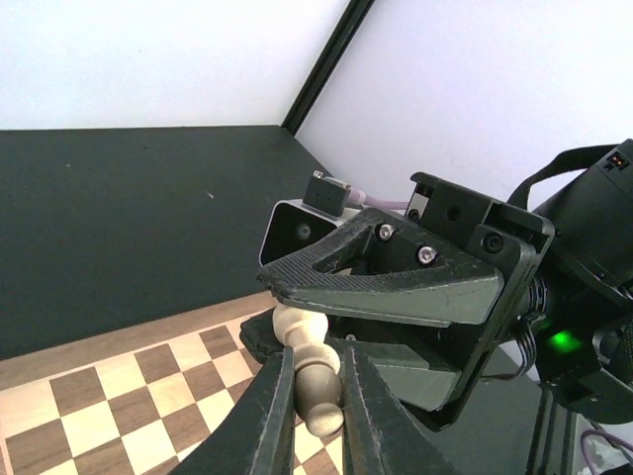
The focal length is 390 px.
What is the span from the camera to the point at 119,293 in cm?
38.3

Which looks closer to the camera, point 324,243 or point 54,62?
point 324,243

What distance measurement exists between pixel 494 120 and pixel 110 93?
601 millimetres

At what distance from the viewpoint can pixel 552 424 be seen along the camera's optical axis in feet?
1.973

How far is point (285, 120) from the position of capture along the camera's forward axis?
0.878 m

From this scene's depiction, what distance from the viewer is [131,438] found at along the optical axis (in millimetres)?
283

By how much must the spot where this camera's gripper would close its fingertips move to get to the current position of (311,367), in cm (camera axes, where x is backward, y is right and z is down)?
(0.6, -0.2, -0.4)

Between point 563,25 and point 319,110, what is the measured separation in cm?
45.5

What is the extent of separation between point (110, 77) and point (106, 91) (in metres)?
0.022

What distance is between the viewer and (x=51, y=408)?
27.1 cm

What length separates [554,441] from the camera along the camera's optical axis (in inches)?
22.69

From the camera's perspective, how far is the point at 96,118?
552 mm

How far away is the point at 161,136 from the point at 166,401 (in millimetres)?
419

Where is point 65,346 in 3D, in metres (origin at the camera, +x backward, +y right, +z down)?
(-0.303, -0.199, 0.084)

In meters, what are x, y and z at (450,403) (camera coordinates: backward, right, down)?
(-0.163, 0.056, 0.069)

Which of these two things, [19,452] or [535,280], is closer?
[535,280]

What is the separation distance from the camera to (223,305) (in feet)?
1.340

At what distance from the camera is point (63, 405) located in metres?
0.276

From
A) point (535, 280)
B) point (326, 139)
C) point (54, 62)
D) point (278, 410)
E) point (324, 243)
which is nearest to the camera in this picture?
point (278, 410)

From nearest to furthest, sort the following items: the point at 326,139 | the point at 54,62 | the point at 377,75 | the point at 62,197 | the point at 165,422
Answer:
the point at 165,422, the point at 62,197, the point at 54,62, the point at 377,75, the point at 326,139

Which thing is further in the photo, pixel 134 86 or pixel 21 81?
pixel 134 86

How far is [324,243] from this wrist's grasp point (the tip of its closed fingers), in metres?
0.054

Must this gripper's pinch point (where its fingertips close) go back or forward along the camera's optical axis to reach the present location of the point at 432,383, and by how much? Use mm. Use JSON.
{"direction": "forward", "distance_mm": 42}

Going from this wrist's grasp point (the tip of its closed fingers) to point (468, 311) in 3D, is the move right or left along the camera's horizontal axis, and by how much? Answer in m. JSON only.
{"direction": "right", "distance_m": 0.050}

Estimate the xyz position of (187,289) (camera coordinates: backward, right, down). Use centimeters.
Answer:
(-42.7, -14.4, 5.4)

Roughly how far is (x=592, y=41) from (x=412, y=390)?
2.132 ft

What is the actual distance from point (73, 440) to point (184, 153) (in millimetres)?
428
